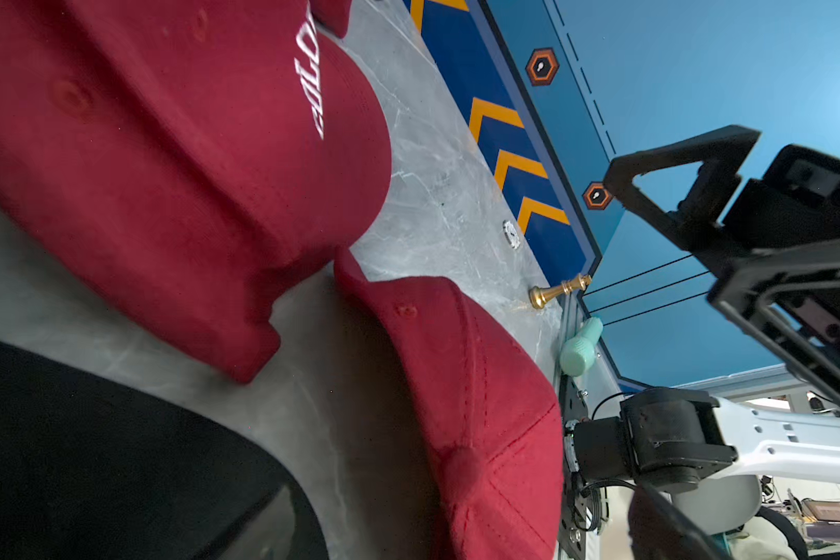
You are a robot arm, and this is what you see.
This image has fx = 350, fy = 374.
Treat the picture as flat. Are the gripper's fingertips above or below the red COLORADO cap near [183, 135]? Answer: The gripper's fingertips appear below the red COLORADO cap near [183, 135] in the picture.
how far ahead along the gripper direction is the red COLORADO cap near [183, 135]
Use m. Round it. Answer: Roughly 0.04 metres.
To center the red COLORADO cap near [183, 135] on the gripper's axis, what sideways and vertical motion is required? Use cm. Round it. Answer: Shift 7 centimetres to the left and 8 centimetres up.
